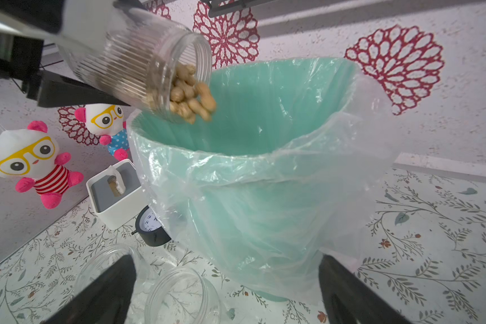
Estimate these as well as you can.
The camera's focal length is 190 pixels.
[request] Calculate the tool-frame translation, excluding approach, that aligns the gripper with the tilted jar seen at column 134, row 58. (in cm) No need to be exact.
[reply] left: 7 centimeters, up: 9 centimeters
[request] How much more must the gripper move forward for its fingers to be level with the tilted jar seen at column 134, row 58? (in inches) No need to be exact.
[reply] about 4 inches
